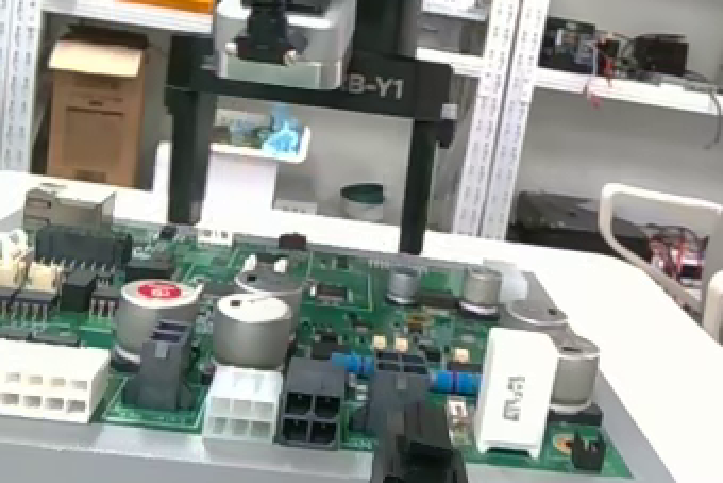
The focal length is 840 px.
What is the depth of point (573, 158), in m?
3.009
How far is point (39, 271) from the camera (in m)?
0.228
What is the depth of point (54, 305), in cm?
22.3
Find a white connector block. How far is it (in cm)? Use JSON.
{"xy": [37, 381], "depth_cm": 17.1}
